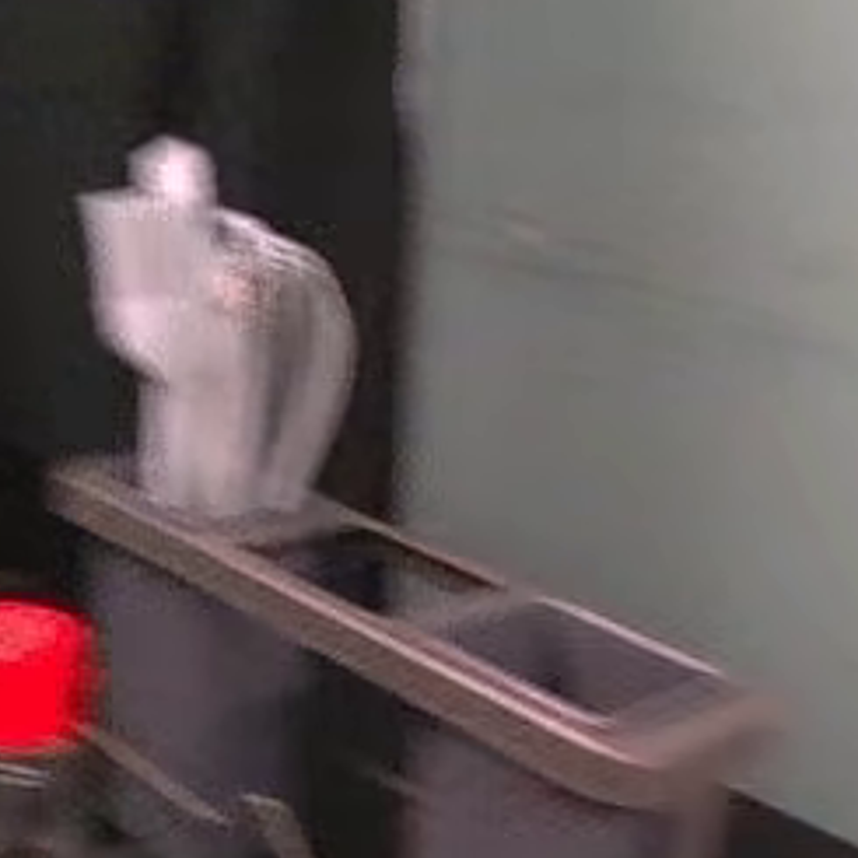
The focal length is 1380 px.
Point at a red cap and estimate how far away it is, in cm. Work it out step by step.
Pixel: (1, 670)
Endpoints: (3, 600), (3, 751)
Apparent span = 751 − 600 = 151 px
Physical span ≈ 3.2 cm
Distance = focal length × physical span / apparent span = 1380 × 3.2 / 151 = 29.2 cm
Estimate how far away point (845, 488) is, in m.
0.886
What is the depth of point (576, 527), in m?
1.036
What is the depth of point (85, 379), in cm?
102.1
